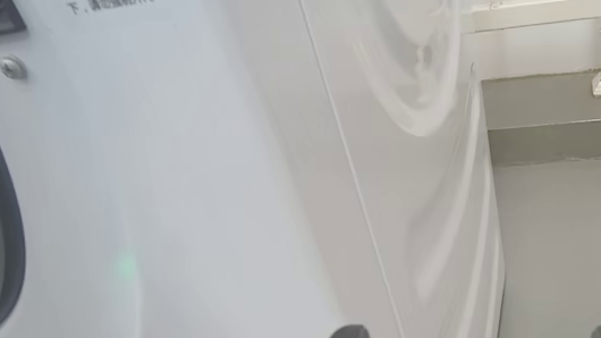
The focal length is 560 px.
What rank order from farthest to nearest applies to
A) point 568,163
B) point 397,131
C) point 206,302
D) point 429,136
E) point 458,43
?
point 568,163
point 458,43
point 429,136
point 397,131
point 206,302

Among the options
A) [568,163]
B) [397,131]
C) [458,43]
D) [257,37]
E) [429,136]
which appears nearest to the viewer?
[257,37]

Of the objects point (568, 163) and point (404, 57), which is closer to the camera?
point (404, 57)

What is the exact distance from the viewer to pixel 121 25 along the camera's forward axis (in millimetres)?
185

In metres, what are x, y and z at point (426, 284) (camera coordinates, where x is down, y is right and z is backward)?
(0.068, 0.073, -0.325)

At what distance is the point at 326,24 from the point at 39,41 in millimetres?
95

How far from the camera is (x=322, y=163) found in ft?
0.705

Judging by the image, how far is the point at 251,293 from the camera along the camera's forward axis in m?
0.226

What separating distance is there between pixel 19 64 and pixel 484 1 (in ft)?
2.966

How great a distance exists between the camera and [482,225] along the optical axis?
1.739 ft

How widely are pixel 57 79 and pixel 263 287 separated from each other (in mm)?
101

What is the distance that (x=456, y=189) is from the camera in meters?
0.425

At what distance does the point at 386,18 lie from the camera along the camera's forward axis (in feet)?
0.963

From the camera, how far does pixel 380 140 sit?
0.894ft

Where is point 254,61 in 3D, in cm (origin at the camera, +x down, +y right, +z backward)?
(-3.1, -1.3, -18.1)

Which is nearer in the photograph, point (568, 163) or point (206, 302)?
point (206, 302)

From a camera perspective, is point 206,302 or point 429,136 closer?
point 206,302

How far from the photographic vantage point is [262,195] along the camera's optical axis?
0.651ft

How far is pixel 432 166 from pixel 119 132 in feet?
0.691

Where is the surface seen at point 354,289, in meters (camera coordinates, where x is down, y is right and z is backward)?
(0.049, 0.021, -0.230)

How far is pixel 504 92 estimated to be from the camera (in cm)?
101.2

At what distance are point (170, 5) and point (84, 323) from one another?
0.193 metres

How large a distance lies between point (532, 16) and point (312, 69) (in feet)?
2.672
